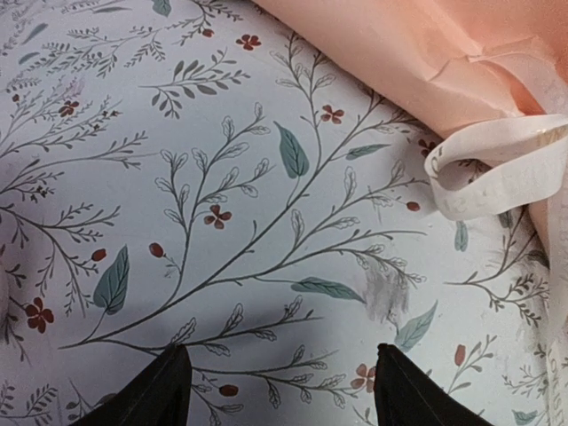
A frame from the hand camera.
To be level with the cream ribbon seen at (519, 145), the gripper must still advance 6.3 cm.
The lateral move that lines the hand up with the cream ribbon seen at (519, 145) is 12.5 cm to the right.
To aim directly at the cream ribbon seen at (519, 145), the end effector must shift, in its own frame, up.
